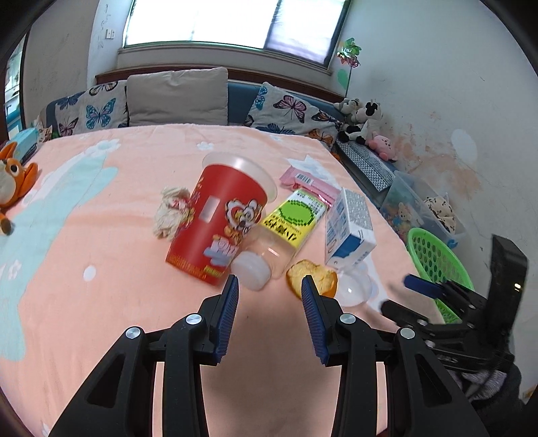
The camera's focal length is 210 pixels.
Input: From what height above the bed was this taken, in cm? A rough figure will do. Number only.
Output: 20
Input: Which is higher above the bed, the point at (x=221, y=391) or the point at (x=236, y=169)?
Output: point at (x=236, y=169)
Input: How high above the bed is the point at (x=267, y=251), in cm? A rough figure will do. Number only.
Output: 4
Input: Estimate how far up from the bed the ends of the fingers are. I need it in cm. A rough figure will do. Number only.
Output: 8
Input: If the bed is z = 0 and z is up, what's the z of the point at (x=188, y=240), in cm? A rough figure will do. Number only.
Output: 6
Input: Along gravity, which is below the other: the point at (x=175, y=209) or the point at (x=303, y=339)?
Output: point at (x=303, y=339)
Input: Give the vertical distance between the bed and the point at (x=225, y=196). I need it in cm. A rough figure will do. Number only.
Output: 8
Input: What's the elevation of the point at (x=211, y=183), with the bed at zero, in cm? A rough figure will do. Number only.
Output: 9
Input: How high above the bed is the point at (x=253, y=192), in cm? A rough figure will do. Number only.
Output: 9
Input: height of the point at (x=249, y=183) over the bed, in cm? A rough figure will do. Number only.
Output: 9
